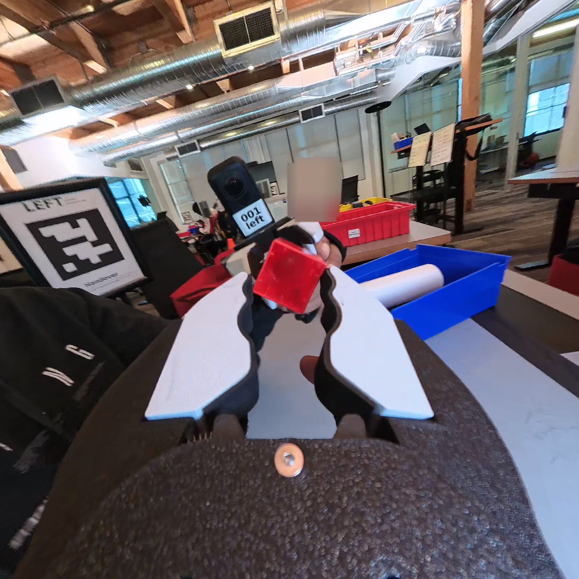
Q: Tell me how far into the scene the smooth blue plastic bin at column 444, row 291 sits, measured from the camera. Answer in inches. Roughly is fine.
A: 16in
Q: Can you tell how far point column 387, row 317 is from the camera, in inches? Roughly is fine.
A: 4in
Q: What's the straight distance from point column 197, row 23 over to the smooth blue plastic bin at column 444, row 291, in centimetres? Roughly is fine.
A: 476cm
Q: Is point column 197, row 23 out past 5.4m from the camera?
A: Nope
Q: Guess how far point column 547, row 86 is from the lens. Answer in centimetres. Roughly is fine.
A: 408cm
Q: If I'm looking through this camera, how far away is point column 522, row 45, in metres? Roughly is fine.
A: 3.89m
